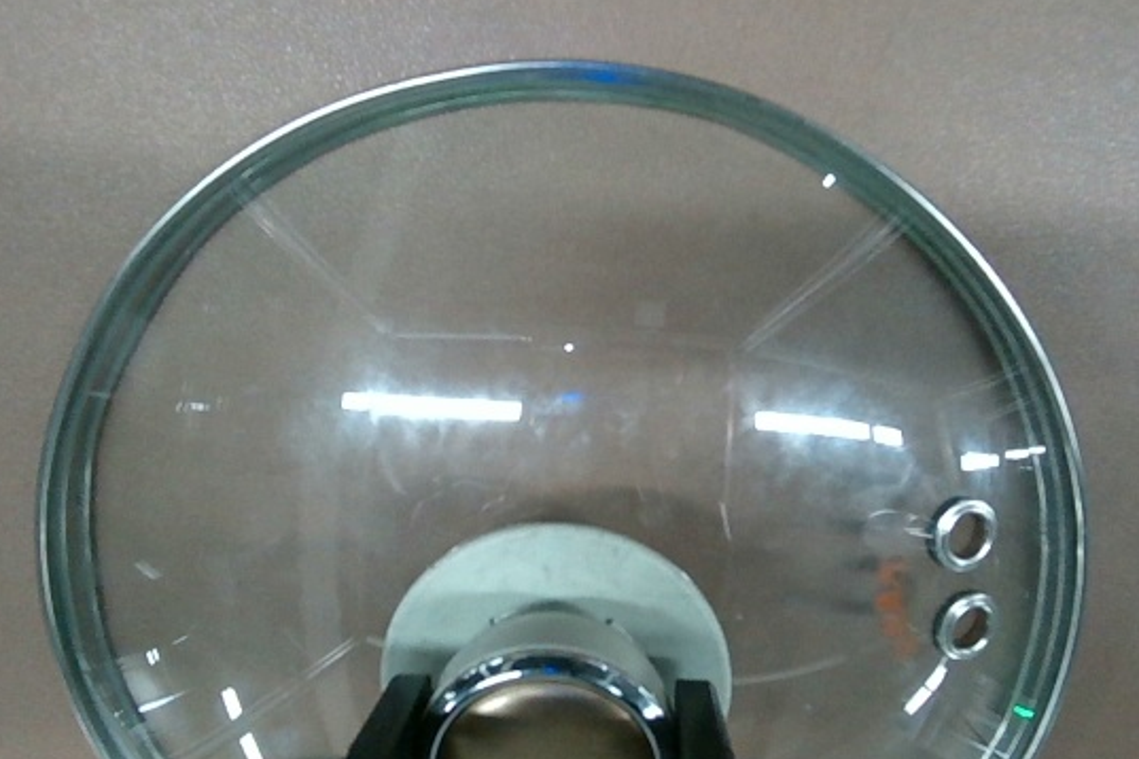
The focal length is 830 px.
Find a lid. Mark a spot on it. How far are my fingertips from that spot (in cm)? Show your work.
Where the fingertips would meet: at (551, 752), depth ≈ 16.4 cm
Lid: at (618, 299), depth ≈ 17.7 cm
Forward = object depth − fingertip depth = 17.7 − 16.4 = 1.3 cm
Right of the fingertips ≈ 1.4 cm
Down from the fingertips ≈ -9.3 cm
Total distance = √(forward² + right² + down²) = √(1.3² + 1.4² + (-9.3)²) = 9.5 cm
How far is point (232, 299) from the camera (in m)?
0.177
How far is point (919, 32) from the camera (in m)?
0.162
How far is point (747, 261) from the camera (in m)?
0.175
